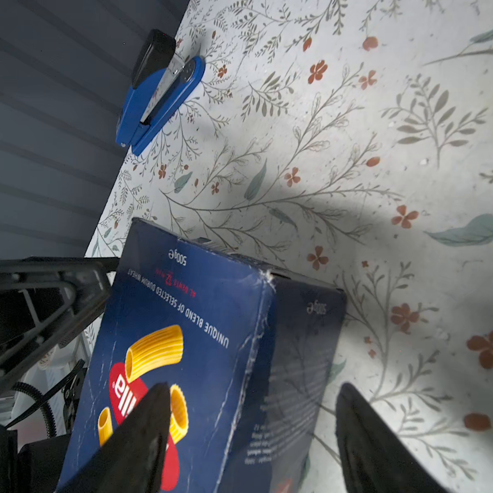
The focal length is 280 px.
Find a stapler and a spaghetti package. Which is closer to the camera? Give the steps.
Stapler: at (161, 84), depth ≈ 32.8 cm
Spaghetti package: at (216, 324), depth ≈ 12.4 cm
Compare the depths: 12.4 < 32.8
Closer: spaghetti package
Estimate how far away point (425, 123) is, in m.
0.154
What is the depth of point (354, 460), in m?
0.081
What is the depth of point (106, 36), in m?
0.396
